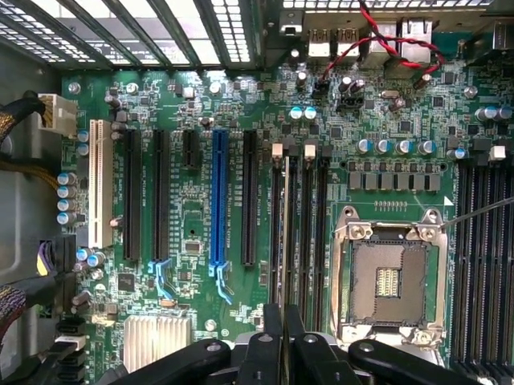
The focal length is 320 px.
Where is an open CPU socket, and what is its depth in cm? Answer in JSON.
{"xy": [389, 277], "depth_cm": 21.4}
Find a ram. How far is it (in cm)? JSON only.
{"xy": [286, 232], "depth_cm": 21.2}
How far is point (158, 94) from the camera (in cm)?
22.0
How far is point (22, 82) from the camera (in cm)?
19.9
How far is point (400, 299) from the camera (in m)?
0.213
